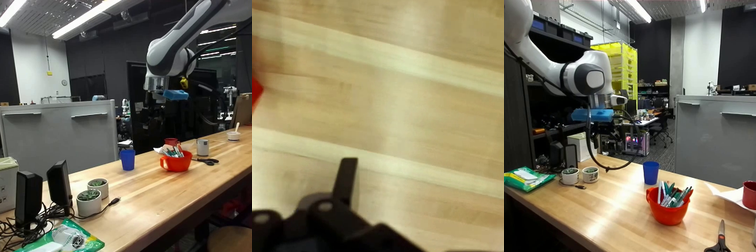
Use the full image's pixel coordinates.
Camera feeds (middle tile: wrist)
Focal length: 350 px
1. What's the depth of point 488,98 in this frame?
37.7 cm
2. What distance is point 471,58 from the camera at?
35.7 cm
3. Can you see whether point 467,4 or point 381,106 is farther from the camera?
Point 381,106
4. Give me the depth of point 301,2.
33.9 cm
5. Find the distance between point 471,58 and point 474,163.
13.1 cm
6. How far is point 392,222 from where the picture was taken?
46.7 cm
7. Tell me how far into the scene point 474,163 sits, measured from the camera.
41.7 cm
